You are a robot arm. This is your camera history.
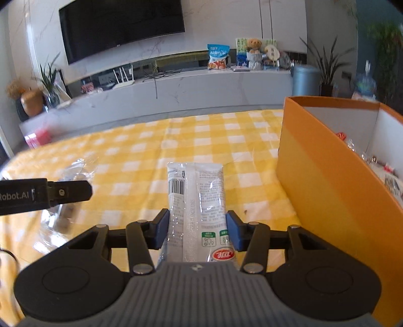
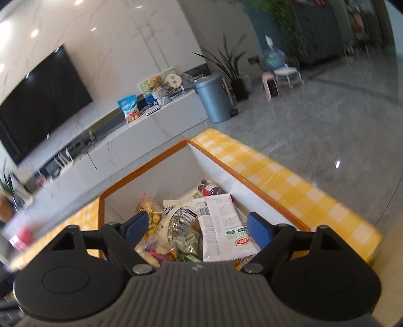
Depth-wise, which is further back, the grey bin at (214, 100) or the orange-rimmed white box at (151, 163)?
grey bin
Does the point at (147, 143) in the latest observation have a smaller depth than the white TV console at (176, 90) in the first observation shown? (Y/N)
N.
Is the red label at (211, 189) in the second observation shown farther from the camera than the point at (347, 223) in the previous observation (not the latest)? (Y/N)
Y.
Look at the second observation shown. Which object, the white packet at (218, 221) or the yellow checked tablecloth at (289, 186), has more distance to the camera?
yellow checked tablecloth
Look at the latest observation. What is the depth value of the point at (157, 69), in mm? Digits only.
1604
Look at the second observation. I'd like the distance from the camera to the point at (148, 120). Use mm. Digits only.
1570
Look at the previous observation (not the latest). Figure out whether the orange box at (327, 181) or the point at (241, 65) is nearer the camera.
orange box at (327, 181)
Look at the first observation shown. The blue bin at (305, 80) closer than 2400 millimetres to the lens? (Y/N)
Y.
